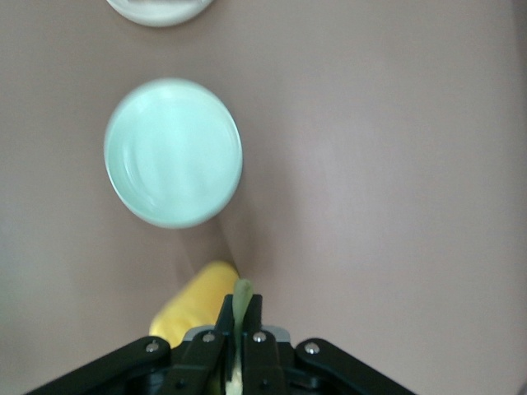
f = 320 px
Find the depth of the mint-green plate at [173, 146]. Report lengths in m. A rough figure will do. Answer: 0.46 m
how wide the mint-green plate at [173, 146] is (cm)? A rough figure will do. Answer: 20 cm
